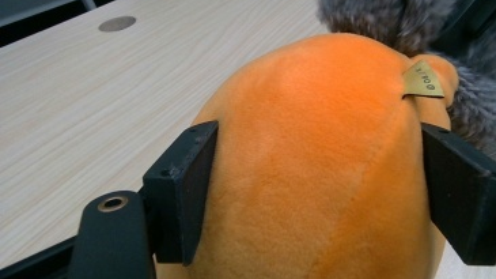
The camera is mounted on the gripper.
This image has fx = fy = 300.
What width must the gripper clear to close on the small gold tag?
1.0 cm
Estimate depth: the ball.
7.8 cm
